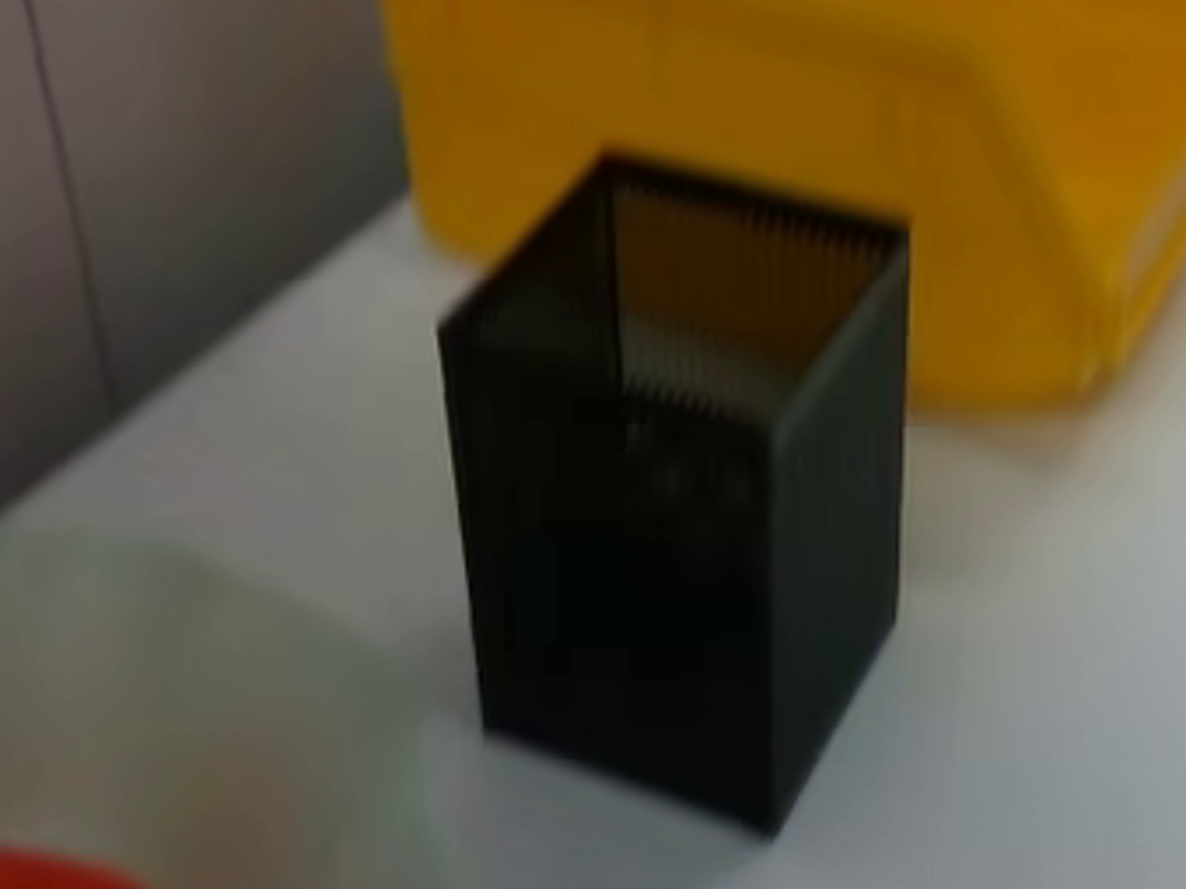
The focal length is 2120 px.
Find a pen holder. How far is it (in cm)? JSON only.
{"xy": [683, 512], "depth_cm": 38.0}
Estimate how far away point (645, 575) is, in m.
0.393
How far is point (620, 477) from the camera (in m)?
0.382
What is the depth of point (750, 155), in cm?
49.2
